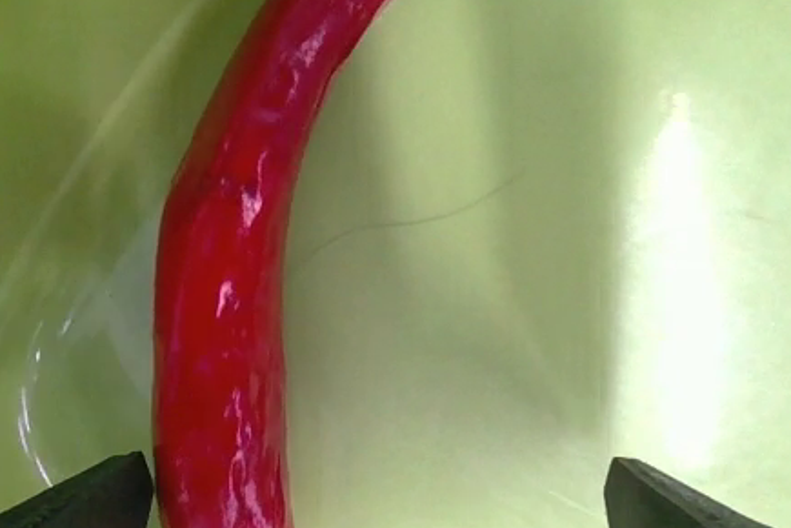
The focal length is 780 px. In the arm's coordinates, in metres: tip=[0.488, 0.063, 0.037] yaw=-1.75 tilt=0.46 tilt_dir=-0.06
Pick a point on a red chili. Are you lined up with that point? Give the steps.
Red chili: pixel (230, 388)
Where the gripper would land: (379, 436)
Offset right in the picture ~ -0.023 m
Offset up in the picture ~ 0.024 m
Picture right, in the arm's axes = (cos(yaw), sin(yaw)) = (cos(-1.75), sin(-1.75)) = (-0.178, -0.984)
Picture up, in the arm's axes = (-sin(yaw), cos(yaw)) = (0.984, -0.178)
Move = offset right * picture right + offset up * picture up = -0.023 * (-0.178, -0.984) + 0.024 * (0.984, -0.178) = (0.028, 0.018) m
Target = tip + move = (0.488, 0.063) + (0.028, 0.018) = (0.516, 0.081) m
Distance to move = sqrt(0.028**2 + 0.018**2) = 0.033 m
Lined up (within 0.02 m)? 0.033 >= 0.02, so no
